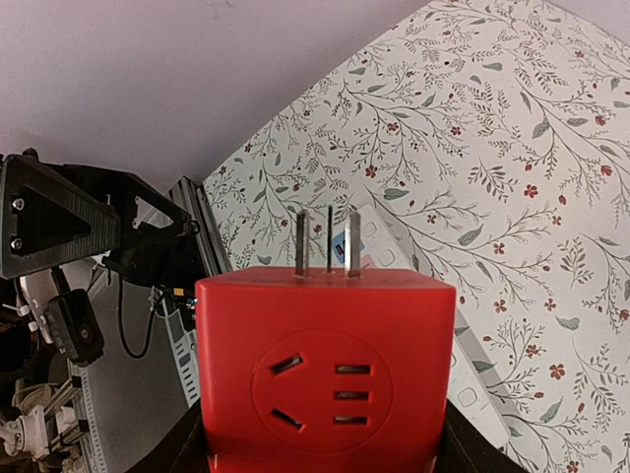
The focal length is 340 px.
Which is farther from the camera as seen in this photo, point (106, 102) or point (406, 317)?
point (106, 102)

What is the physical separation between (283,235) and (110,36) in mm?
417

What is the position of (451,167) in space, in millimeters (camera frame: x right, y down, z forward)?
(166, -83, 386)

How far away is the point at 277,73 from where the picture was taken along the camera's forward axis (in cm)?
56.8

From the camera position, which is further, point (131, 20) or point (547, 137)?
point (131, 20)

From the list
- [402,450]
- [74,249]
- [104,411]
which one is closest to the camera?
[402,450]

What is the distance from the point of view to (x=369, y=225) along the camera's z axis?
1.248 ft

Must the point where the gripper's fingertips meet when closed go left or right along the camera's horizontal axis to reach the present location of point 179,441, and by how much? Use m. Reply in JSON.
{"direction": "left", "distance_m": 0.033}

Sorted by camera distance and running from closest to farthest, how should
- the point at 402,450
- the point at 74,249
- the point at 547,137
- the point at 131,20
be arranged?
the point at 402,450 < the point at 74,249 < the point at 547,137 < the point at 131,20

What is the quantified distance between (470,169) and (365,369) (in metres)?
0.367

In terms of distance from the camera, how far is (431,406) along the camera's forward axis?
6.6 centimetres

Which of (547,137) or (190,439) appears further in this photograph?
(547,137)

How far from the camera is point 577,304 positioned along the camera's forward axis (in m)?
0.264

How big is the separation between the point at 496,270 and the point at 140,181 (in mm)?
350

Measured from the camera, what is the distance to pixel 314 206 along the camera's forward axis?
0.464 m

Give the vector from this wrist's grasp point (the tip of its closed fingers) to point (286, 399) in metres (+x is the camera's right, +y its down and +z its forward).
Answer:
(-0.008, -0.017, -0.026)

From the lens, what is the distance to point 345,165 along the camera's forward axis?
0.464m

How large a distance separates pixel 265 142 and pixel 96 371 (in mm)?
616

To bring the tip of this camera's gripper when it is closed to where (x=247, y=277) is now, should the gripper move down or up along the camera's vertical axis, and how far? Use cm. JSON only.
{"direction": "up", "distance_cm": 4.2}

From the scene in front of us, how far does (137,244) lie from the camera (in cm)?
24.0

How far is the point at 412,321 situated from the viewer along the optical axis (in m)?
0.067

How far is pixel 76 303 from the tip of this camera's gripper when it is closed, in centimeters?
20.3

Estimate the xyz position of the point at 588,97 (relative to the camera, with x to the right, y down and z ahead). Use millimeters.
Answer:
(358, -182, 316)

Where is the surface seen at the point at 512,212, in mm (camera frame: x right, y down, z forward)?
(218, -25, 331)

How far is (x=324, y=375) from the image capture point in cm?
6.7

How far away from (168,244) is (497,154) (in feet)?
1.646

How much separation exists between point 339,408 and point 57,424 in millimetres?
1043
